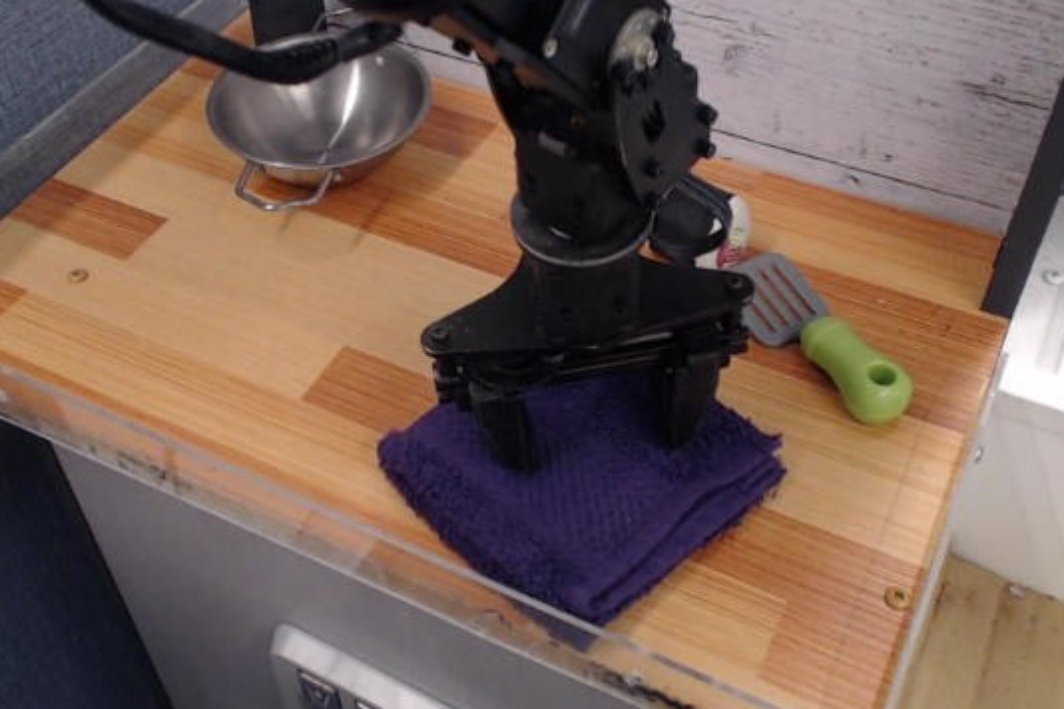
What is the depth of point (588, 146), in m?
0.306
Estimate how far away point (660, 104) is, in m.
0.299
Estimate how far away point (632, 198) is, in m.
0.323
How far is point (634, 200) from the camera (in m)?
0.322
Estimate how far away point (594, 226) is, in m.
0.322
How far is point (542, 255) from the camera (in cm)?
33.1
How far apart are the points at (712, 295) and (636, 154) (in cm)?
8.6
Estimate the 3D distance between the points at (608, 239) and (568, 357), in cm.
6.6
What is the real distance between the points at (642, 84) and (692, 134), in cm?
4.0
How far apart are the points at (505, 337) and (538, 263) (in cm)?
3.5
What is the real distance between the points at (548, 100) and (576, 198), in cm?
2.7
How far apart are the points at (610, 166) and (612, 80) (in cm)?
3.6
